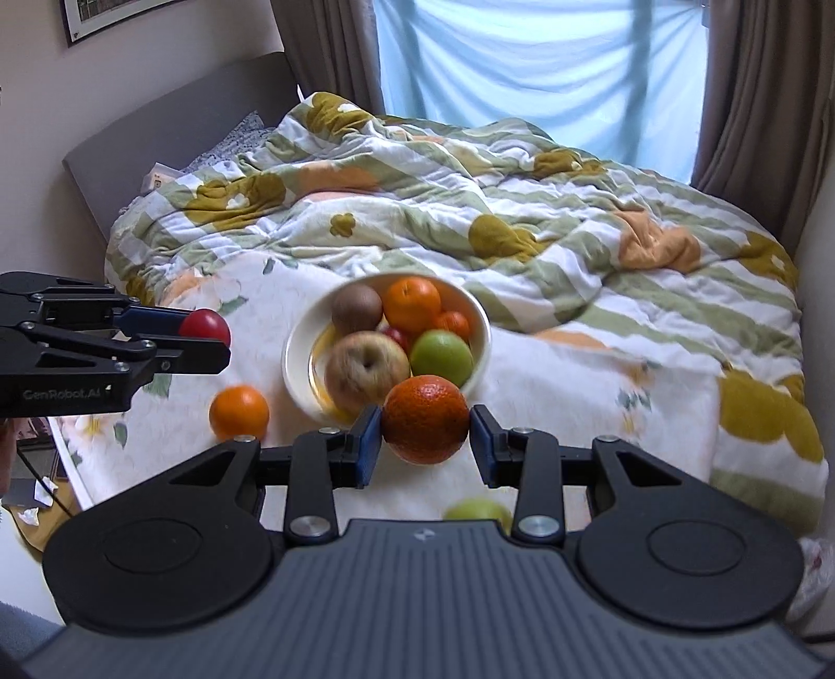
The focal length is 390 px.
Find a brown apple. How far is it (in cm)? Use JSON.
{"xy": [366, 364], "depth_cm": 30.5}
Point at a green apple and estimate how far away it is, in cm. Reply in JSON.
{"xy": [439, 352], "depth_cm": 31.5}
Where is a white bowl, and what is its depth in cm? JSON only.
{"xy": [314, 336], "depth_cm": 39.4}
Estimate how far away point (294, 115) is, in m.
1.119
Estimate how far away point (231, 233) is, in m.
0.959
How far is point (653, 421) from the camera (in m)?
0.297
